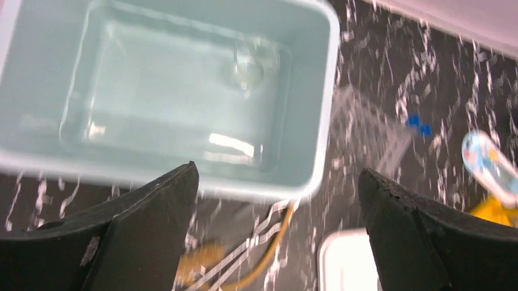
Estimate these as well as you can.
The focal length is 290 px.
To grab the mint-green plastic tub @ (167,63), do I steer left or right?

left

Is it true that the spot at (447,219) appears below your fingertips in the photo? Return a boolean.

True

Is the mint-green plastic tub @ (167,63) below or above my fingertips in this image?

Above

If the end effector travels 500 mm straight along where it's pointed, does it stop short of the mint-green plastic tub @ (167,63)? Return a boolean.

False

